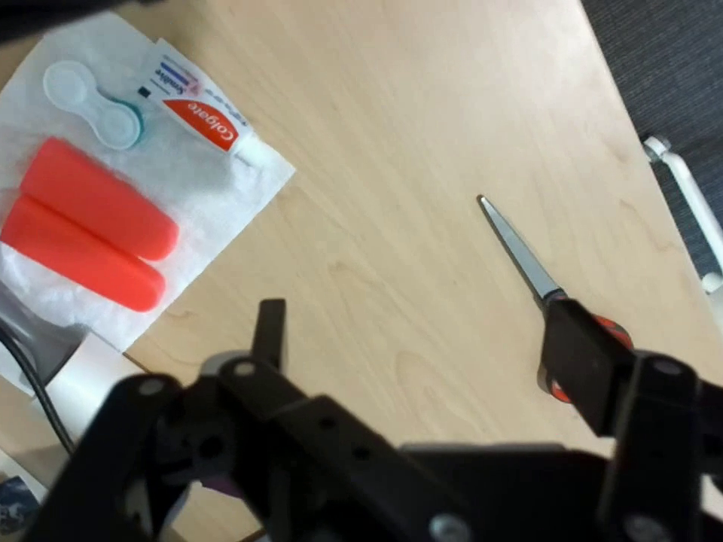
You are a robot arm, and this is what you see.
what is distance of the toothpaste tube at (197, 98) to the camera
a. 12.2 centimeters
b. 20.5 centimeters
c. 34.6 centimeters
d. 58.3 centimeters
c
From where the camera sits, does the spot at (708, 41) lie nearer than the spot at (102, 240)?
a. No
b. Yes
a
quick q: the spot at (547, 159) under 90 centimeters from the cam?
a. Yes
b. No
a
